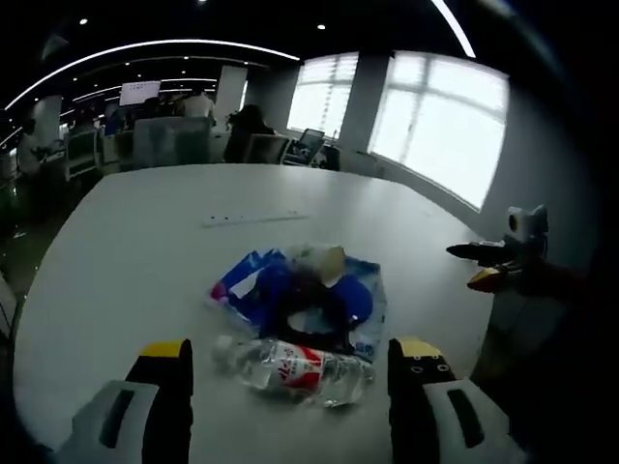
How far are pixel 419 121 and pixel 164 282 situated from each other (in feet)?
8.471

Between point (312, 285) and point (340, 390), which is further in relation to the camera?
point (312, 285)

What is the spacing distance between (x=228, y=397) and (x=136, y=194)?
709mm

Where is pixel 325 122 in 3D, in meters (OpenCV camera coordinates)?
(0.390, -2.031, 2.948)

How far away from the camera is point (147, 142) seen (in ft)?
2.680

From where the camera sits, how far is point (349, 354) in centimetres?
24.6

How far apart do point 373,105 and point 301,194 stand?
237.3cm

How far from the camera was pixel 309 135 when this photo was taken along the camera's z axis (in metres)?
2.447

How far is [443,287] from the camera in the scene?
1.316 feet

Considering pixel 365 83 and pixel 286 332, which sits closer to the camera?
pixel 286 332

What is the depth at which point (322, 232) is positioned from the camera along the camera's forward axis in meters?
0.500

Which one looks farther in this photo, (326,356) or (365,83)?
(365,83)

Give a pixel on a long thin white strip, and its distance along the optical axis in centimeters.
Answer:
[253, 217], 50.7 centimeters

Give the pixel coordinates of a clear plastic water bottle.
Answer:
(295, 367)

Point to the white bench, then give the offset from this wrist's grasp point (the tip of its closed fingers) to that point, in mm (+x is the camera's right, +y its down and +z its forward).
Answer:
(146,250), offset (-325, -37, 216)

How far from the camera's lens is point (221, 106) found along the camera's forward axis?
12.924ft

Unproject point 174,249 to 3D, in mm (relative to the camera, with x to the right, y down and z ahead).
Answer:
(-261, 11, 361)

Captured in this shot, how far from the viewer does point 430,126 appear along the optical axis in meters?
1.619

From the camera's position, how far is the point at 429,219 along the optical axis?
2.494 ft

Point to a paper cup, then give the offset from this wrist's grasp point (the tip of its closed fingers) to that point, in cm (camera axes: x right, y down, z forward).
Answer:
[326,262], offset (4.1, -2.2, 19.8)

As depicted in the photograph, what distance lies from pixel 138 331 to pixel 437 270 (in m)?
0.654
